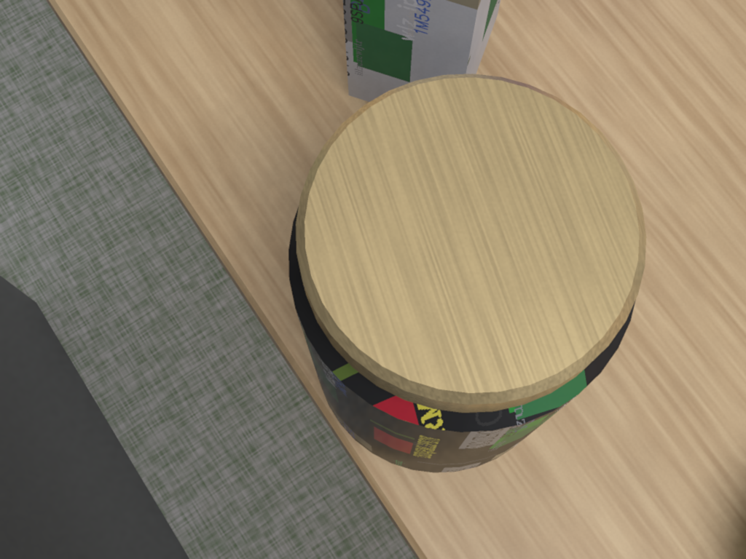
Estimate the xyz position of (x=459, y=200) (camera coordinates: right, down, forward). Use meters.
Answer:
(0.018, -0.017, 0.200)

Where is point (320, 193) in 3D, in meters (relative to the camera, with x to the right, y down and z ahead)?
(-0.011, -0.018, 0.201)

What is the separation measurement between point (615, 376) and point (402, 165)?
150mm

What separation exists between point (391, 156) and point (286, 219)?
0.447 ft

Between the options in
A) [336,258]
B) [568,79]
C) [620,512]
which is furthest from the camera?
[568,79]

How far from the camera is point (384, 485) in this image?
0.308 meters

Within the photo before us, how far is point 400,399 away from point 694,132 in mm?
195

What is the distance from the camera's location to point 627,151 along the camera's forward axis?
13.44 inches

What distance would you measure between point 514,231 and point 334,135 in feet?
0.146

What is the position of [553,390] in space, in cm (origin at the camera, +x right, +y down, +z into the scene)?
(3.8, 2.3, 19.8)

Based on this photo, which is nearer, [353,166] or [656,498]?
[353,166]

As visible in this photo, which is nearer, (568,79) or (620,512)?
(620,512)

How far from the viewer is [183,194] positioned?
1.109ft

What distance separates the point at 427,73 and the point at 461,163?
11.8 cm

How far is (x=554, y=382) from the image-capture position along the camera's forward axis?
190 mm

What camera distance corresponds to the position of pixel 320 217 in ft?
0.653

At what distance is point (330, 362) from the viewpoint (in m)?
0.210

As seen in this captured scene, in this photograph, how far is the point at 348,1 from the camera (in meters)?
0.288

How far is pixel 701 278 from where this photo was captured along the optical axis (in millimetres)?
328

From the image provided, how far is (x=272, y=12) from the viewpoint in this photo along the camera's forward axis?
1.176 ft

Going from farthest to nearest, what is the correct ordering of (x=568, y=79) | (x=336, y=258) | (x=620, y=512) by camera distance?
(x=568, y=79) → (x=620, y=512) → (x=336, y=258)

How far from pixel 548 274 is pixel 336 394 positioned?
0.071 m

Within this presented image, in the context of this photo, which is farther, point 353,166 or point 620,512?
point 620,512
